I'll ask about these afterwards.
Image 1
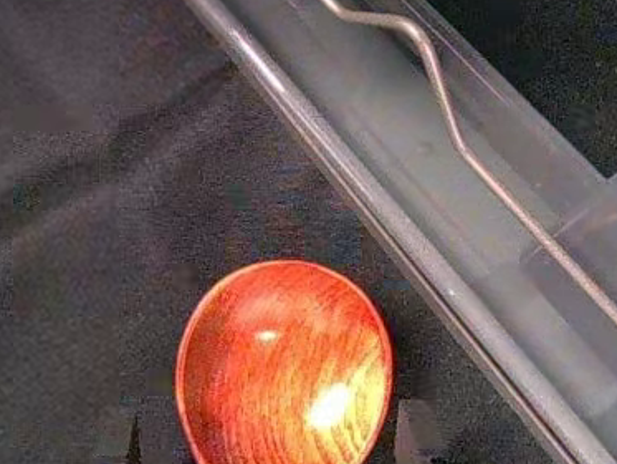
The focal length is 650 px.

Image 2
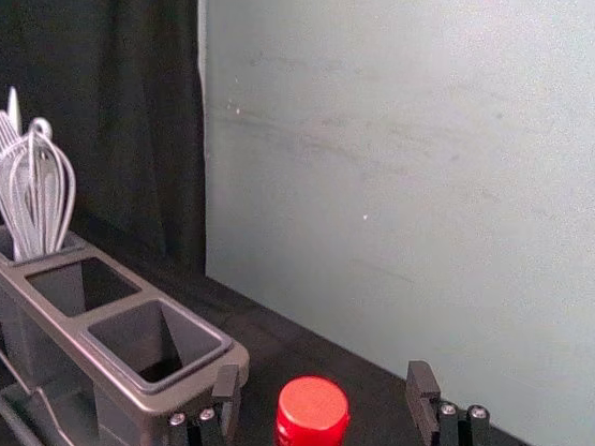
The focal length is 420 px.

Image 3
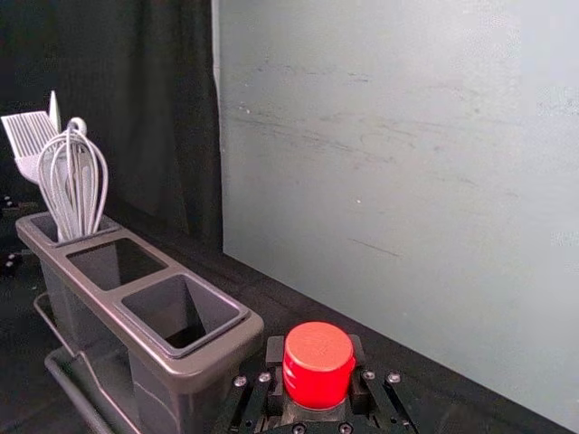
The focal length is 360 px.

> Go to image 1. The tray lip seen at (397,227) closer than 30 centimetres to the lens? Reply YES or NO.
YES.
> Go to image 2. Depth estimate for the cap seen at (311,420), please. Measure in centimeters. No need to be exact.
17
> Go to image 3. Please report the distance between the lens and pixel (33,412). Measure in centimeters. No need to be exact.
31
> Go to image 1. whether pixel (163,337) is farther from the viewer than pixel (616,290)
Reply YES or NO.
YES.
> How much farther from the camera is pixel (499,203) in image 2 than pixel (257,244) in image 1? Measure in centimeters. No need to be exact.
40
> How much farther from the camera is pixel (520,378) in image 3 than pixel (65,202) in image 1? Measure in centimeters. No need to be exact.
43
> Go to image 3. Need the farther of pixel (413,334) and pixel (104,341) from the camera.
pixel (413,334)
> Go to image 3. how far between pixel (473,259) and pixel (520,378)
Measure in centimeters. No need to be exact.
24
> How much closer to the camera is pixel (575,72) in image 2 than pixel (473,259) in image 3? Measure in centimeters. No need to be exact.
11
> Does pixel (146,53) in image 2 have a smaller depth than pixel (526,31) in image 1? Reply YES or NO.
NO.
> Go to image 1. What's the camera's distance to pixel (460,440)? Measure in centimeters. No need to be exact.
21
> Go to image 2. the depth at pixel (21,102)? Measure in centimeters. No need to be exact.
75
